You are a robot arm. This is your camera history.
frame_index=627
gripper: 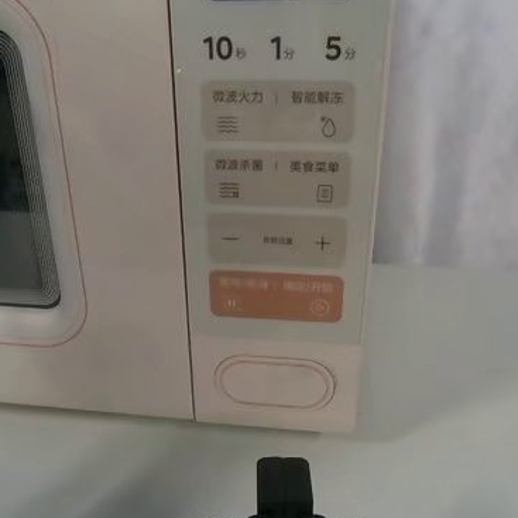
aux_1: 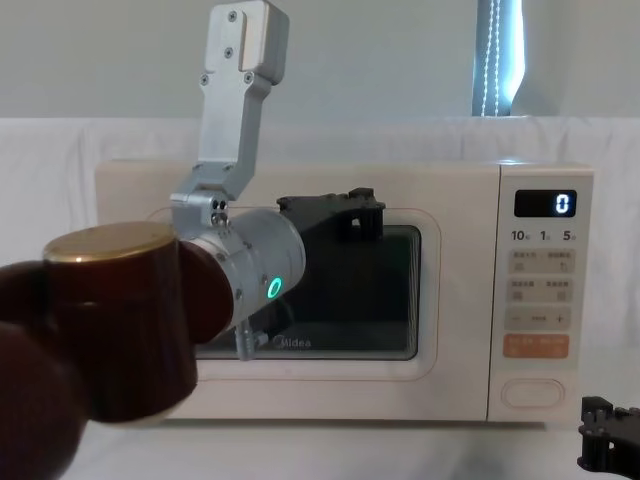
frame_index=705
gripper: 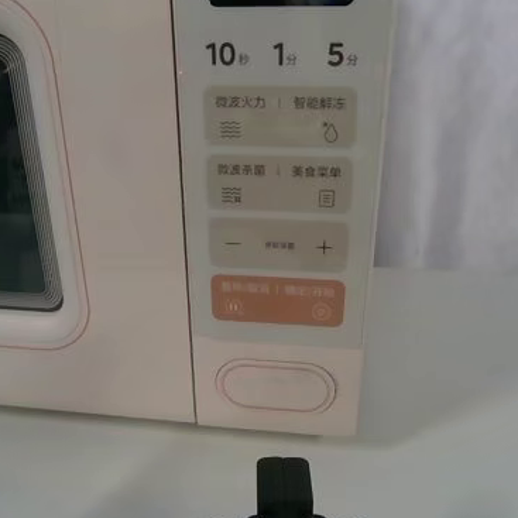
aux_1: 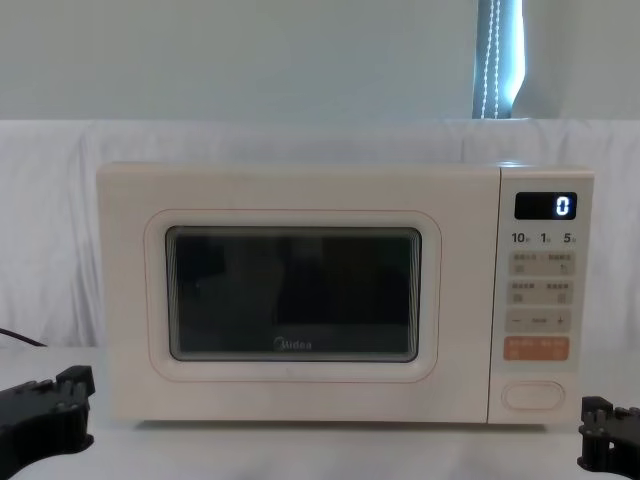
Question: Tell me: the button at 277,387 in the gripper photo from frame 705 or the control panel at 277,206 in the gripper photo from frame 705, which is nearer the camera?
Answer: It looks like the control panel is nearer.

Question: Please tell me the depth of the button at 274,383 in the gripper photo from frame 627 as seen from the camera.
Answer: About 26.4cm from the camera.

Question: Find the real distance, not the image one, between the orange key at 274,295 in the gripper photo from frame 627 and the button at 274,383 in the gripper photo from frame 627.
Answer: My estimate is 4.7cm.

